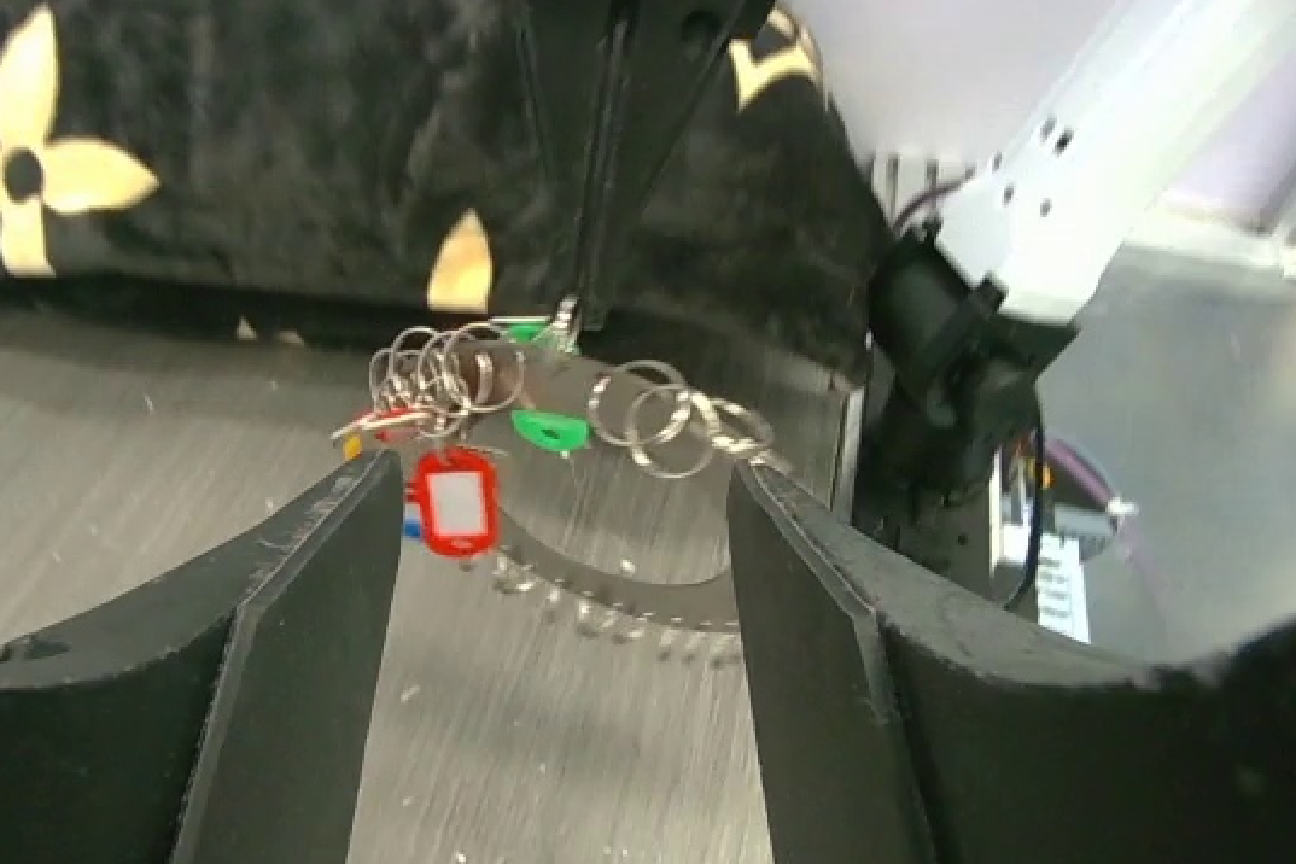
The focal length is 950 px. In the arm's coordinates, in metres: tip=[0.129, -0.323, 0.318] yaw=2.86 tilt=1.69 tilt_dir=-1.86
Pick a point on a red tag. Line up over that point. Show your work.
Red tag: pixel (454, 481)
Where the gripper would land: below the image
Offset right in the image ~ -0.026 m
Offset up in the image ~ 0.050 m
Image right, in the arm's axes = (cos(yaw), sin(yaw)) = (cos(2.86), sin(2.86)) = (-0.961, 0.278)
Image up, in the arm's axes = (-sin(yaw), cos(yaw)) = (-0.278, -0.961)
Move = offset right * image right + offset up * image up = -0.026 * (-0.961, 0.278) + 0.050 * (-0.278, -0.961) = (0.011, -0.055) m
New position = tip + move = (0.129, -0.323) + (0.011, -0.055) = (0.140, -0.378) m
Length of the move = sqrt(0.011**2 + (-0.055)**2) = 0.056 m
Lined up to begin with (within 0.02 m)? 0.056 >= 0.02, so no
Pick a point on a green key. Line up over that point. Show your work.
Green key: pixel (556, 433)
Where the gripper would land: below the image
Offset right in the image ~ -0.002 m
Offset up in the image ~ 0.063 m
Image right, in the arm's axes = (cos(yaw), sin(yaw)) = (cos(2.86), sin(2.86)) = (-0.961, 0.278)
Image up, in the arm's axes = (-sin(yaw), cos(yaw)) = (-0.278, -0.961)
Move = offset right * image right + offset up * image up = -0.002 * (-0.961, 0.278) + 0.063 * (-0.278, -0.961) = (-0.016, -0.061) m
New position = tip + move = (0.129, -0.323) + (-0.016, -0.061) = (0.113, -0.384) m
Length of the move = sqrt((-0.016)**2 + (-0.061)**2) = 0.063 m
Lined up to begin with (within 0.02 m)? 0.063 >= 0.02, so no
